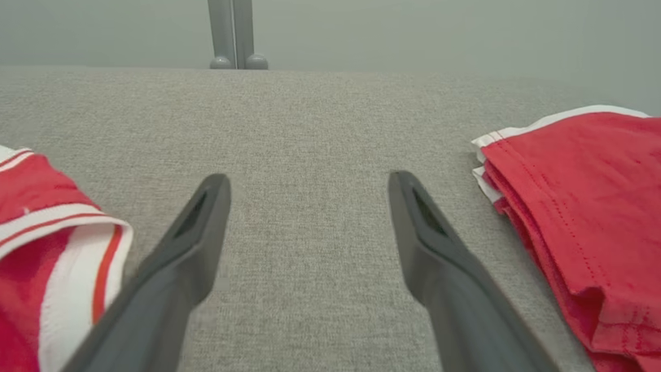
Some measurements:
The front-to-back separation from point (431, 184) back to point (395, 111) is 65 mm.
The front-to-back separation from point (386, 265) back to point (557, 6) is 449 mm.
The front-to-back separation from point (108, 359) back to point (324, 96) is 270 mm.
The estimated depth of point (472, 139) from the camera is 300 mm.
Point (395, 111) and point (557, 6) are 517 mm apart.
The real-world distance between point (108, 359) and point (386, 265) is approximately 159 mm.
